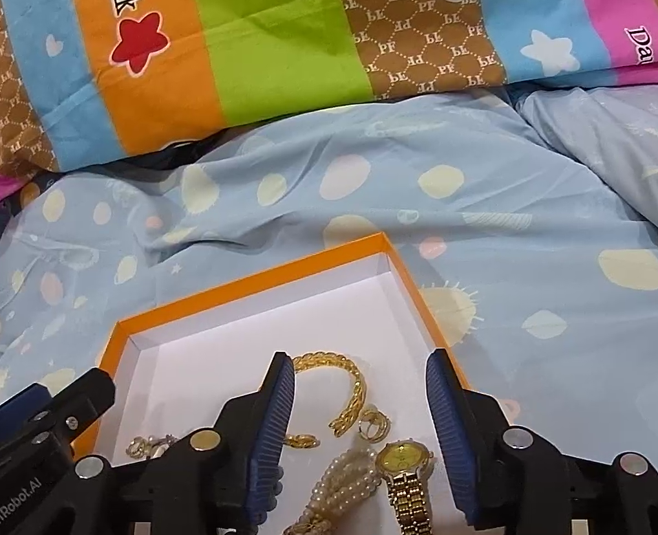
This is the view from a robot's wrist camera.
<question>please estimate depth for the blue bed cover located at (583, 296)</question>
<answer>19.0 cm</answer>
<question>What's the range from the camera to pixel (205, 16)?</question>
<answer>34.5 cm</answer>
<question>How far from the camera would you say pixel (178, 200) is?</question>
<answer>43.4 cm</answer>
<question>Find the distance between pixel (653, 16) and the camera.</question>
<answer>29.9 cm</answer>
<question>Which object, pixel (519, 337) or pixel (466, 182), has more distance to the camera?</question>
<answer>pixel (466, 182)</answer>
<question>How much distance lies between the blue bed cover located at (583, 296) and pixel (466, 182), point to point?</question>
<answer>13.2 cm</answer>
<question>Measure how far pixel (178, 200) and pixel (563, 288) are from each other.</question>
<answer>39.6 cm</answer>
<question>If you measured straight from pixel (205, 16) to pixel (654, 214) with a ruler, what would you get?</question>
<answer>44.0 cm</answer>
